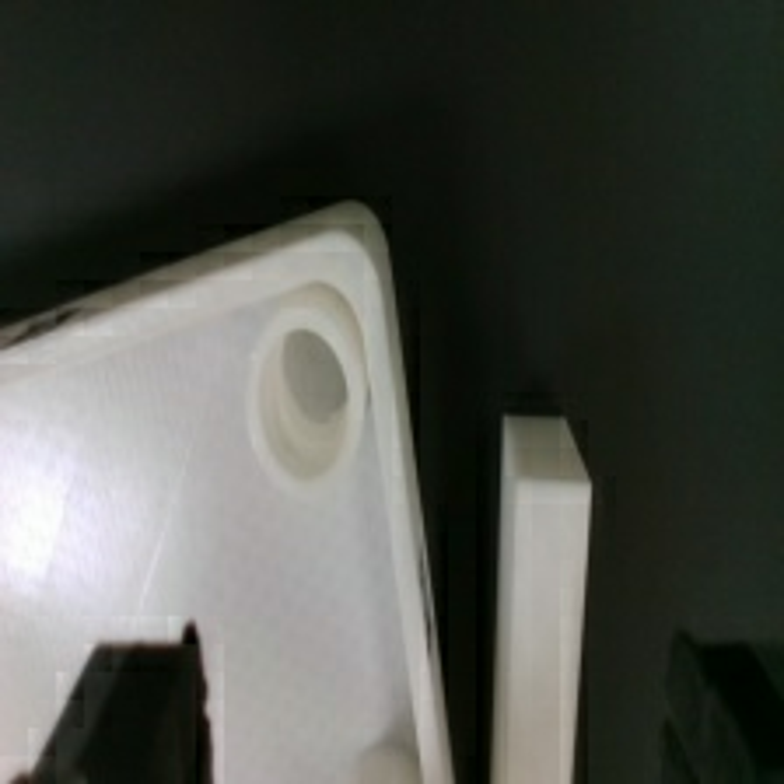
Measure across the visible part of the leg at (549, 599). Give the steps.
Actual size ~ 2.4 cm
Edges: (499, 598), (583, 601)
Apparent size = sqrt((583 - 499)**2 + (601 - 598)**2) = 84 px
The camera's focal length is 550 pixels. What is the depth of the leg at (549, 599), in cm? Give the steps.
Depth = focal length * actual size / apparent size = 550 * 2.4 / 84 = 15.7 cm
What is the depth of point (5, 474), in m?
0.192
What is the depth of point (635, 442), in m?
0.183
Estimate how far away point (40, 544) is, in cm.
19.6
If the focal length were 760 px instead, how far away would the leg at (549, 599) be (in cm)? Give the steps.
Depth = focal length * actual size / apparent size = 760 * 2.4 / 84 = 21.7 cm
